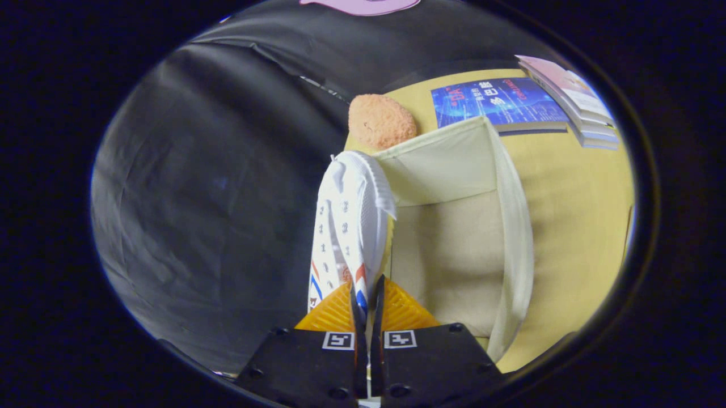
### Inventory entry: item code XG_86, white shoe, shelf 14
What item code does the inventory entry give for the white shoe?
XG_86

### Check: the point at (320, 124) nearer than 270 millimetres to camera?
no

### Compare the depth of the white shoe located at (349, 226) and the spot located at (381, 120). Which is farther?
spot located at (381, 120)

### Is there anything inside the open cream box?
No, the box looks empty.

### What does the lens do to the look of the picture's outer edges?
Fisheye distortion with a dark round border

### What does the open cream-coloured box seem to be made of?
It seems to be made of fabric.

